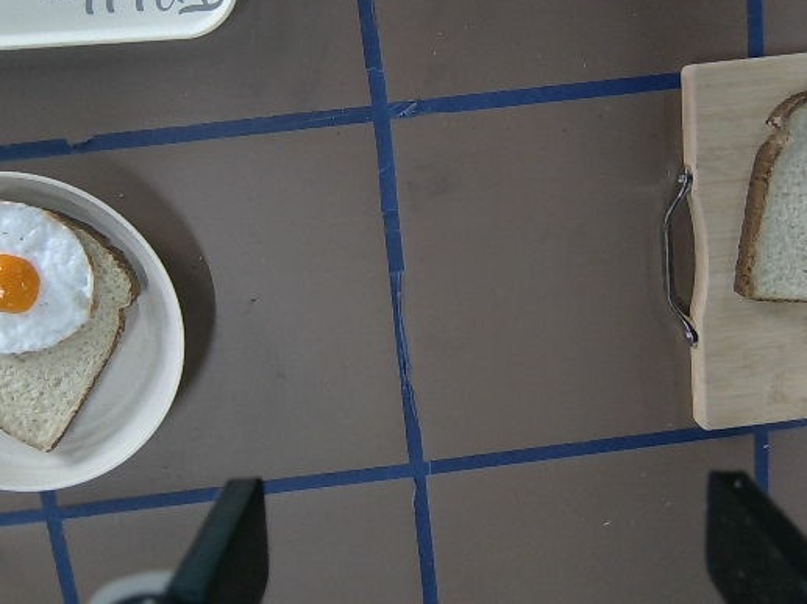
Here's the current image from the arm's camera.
For someone facing the lens head-on, which arm, left or right, could reach the plate located at (131,397) without crossing their body? Return JSON.
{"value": "right"}

Swinging the camera left or right: which one points it more away from the egg located at (13,269)? Return JSON.
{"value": "right"}

